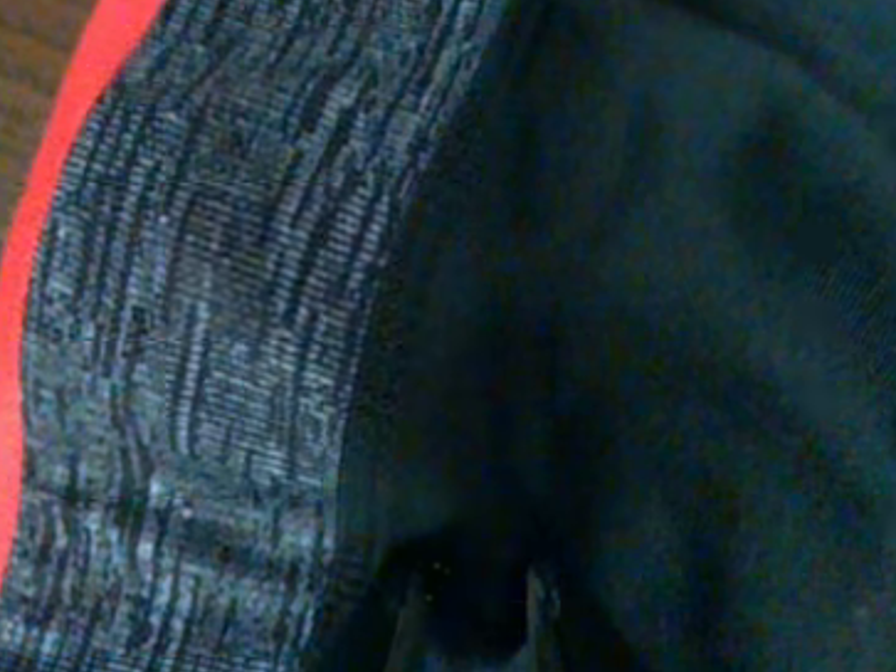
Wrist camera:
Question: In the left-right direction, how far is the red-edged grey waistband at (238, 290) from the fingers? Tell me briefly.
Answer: Maybe 2.8 cm left.

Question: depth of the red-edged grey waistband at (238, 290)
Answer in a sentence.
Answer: I'd estimate 9.2 cm.

